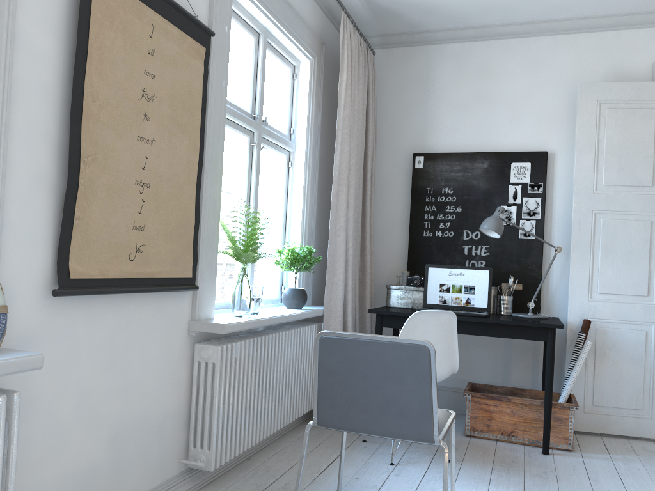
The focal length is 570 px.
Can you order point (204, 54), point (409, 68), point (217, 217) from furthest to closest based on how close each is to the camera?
point (409, 68)
point (217, 217)
point (204, 54)

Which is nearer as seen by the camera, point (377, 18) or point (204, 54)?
point (204, 54)

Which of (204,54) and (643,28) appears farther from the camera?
(643,28)

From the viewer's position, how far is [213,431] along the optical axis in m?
2.45

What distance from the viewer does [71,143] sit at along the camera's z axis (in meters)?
1.75

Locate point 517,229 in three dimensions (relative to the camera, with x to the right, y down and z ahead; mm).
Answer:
(1343, -189, 4015)

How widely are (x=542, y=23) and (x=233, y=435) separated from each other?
3413 millimetres

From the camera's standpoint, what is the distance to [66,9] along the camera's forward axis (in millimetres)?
1761

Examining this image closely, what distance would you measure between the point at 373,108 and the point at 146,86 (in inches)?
98.6

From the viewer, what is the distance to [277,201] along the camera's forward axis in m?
3.60

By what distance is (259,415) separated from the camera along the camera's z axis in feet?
9.39

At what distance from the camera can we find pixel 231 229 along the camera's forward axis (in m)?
3.06

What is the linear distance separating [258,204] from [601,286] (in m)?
2.31

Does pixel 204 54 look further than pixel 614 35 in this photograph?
No

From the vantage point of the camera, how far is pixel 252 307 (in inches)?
115

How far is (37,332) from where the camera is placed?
1.71 m

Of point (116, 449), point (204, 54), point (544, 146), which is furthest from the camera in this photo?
point (544, 146)

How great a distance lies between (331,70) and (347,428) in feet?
9.23

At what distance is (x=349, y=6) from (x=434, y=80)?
2.81 feet

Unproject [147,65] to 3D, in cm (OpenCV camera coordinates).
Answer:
(-66, -70, 207)

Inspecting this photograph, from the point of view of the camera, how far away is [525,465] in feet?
10.1

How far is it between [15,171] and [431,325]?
206 centimetres

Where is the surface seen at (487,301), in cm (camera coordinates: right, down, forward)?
(106, 30, 375)
